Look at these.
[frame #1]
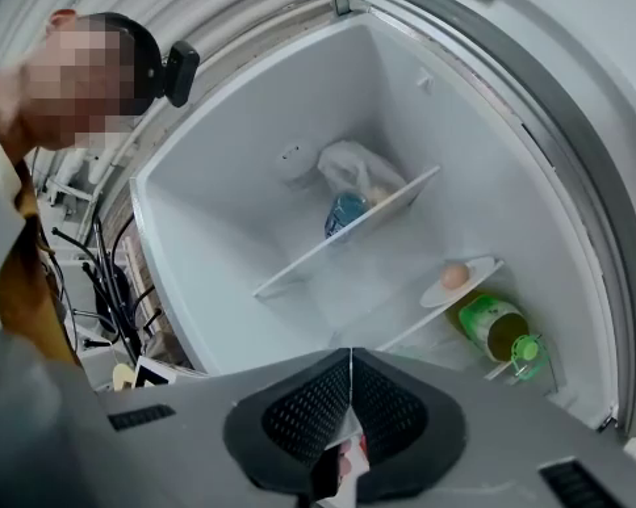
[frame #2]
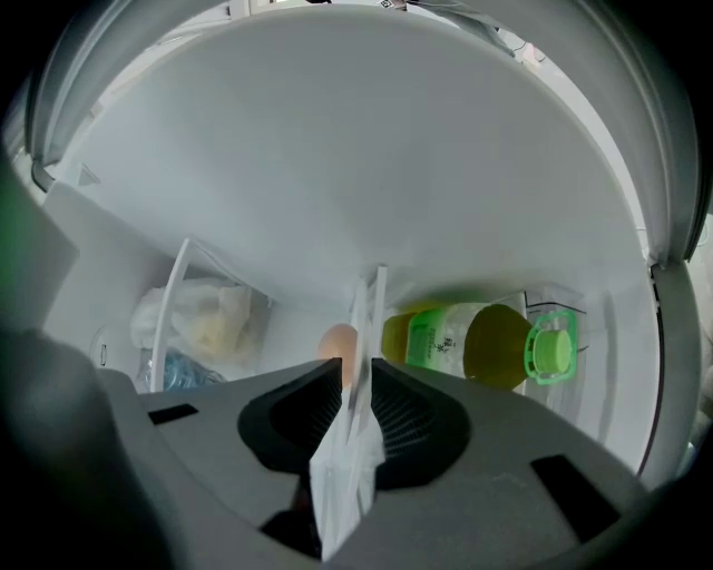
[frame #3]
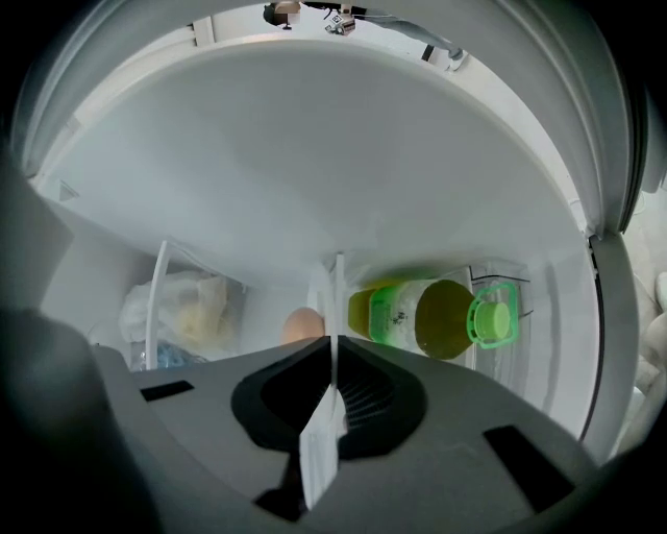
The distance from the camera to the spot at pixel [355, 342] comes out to 0.10 meters.
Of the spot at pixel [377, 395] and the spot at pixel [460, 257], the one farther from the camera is the spot at pixel [460, 257].
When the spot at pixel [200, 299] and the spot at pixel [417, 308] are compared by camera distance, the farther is the spot at pixel [200, 299].
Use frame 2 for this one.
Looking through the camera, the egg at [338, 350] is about 0.13 meters away.
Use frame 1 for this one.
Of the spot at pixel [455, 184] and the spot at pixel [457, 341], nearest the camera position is the spot at pixel [455, 184].
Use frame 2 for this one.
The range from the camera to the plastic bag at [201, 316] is 0.20 meters.
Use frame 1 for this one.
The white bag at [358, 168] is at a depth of 0.41 meters.
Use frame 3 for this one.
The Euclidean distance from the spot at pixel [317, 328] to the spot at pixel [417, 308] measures 0.10 meters.
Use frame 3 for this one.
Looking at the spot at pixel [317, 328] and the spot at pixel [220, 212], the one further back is the spot at pixel [317, 328].
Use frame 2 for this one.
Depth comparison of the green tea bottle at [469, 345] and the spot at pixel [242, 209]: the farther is the green tea bottle at [469, 345].
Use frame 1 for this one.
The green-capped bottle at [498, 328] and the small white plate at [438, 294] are 0.12 meters apart.
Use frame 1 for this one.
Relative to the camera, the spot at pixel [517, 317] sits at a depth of 0.22 meters.
